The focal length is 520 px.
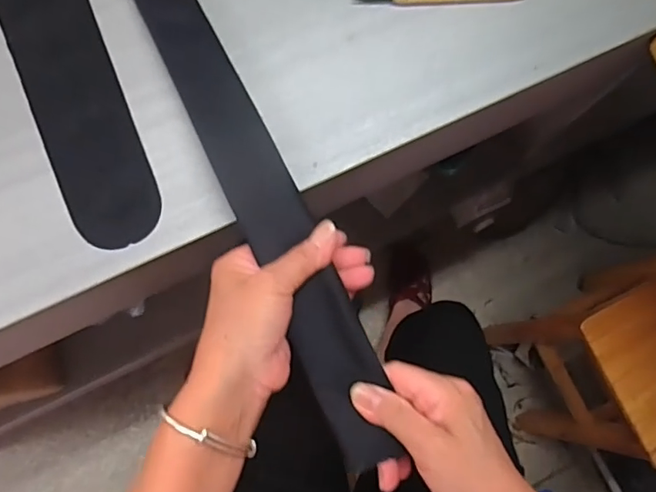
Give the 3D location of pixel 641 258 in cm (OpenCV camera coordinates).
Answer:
(66.5, 2.7, 111.6)

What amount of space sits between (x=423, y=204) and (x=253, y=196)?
70.0 cm

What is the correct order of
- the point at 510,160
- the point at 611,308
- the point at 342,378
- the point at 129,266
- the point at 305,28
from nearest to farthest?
1. the point at 342,378
2. the point at 129,266
3. the point at 305,28
4. the point at 611,308
5. the point at 510,160

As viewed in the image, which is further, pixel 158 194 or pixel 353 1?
pixel 353 1

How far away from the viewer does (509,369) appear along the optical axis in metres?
1.117

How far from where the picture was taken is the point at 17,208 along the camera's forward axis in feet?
1.246

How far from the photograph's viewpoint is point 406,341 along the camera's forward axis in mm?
706

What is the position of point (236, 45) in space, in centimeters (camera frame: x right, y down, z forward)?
(-7.0, -15.4, 40.7)

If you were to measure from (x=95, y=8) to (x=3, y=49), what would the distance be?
7.6 cm

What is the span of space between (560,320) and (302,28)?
634 mm

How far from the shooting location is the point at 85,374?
33.19 inches

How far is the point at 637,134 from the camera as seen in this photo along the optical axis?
109.7 cm

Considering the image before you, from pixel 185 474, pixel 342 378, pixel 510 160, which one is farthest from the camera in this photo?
pixel 510 160

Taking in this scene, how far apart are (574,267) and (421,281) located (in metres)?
0.335

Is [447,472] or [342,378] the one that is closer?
[447,472]

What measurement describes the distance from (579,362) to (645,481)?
0.319m

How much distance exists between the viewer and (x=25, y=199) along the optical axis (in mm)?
382

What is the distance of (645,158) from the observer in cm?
110.9

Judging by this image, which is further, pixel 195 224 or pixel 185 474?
pixel 195 224

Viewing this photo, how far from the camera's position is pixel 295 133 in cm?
40.8

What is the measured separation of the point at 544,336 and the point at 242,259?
0.650 meters

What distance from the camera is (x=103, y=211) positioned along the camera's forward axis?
384 mm

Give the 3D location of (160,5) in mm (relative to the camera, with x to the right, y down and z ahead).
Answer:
(-128, -183, 406)
